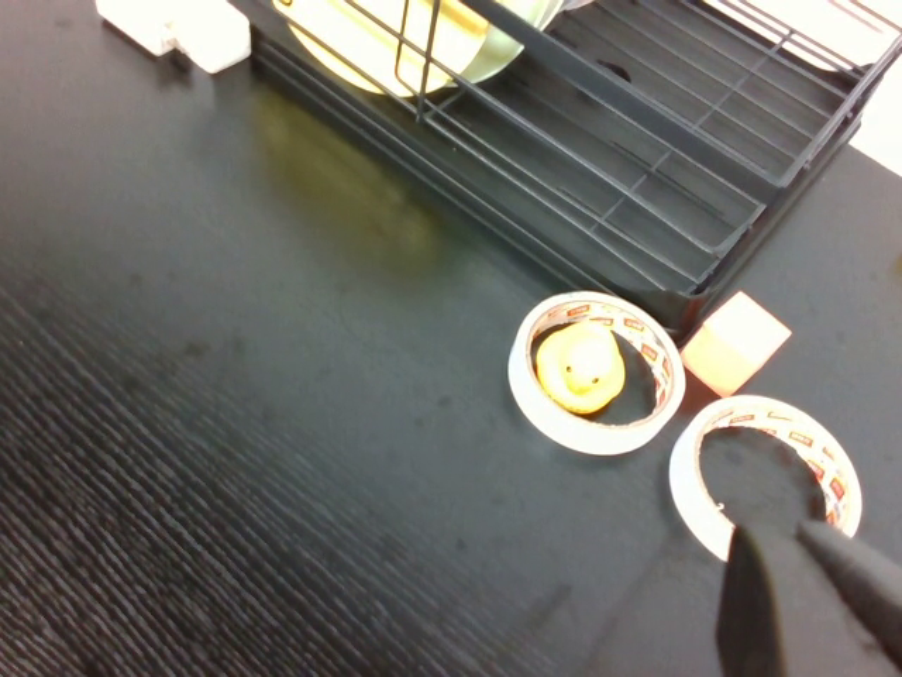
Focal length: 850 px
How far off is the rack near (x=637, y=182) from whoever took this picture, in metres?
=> 0.537 metres.
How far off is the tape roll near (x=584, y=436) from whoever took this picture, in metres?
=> 0.437 metres.
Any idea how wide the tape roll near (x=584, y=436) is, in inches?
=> 3.6 inches.
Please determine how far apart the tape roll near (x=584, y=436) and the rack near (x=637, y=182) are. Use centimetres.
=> 18.7 centimetres.
